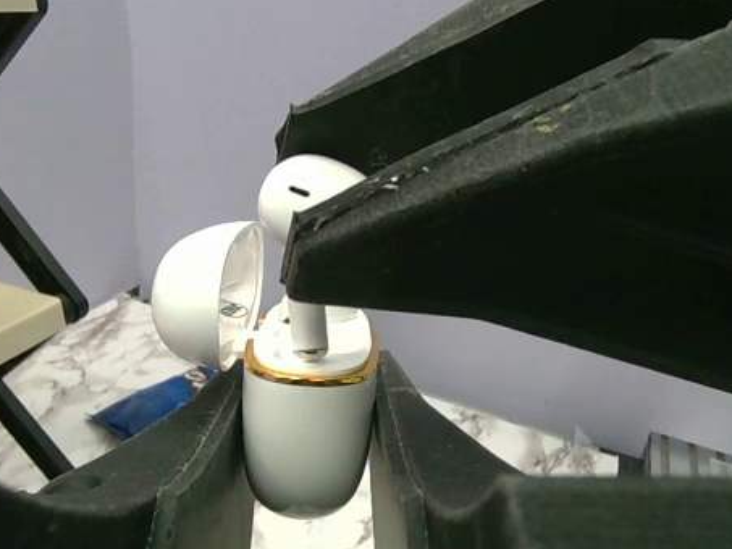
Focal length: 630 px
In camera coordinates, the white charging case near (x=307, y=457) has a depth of 10.5 cm.
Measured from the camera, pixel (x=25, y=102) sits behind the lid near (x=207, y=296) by 61.8 cm.
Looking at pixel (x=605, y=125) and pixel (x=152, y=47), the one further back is pixel (x=152, y=47).
